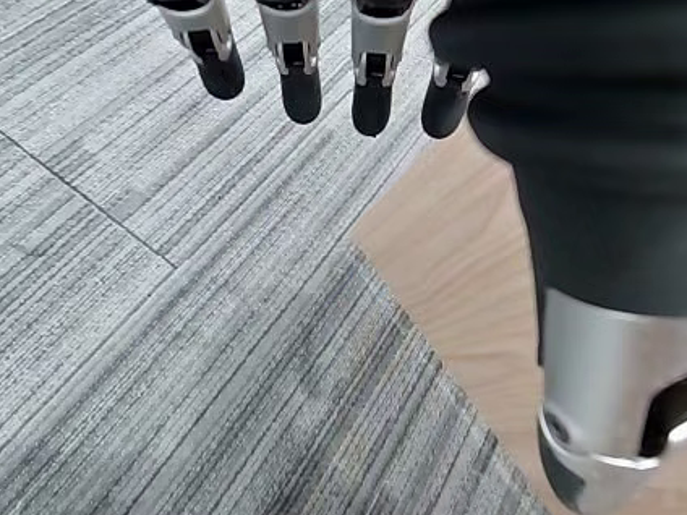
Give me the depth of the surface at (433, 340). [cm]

56.3 centimetres.

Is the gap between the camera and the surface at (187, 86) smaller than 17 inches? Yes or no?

No.

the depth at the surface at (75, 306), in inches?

19.5 inches.

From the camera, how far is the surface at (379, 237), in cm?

54.5 centimetres.

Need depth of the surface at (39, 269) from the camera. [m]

0.495 metres.

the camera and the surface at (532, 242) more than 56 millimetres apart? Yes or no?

Yes.

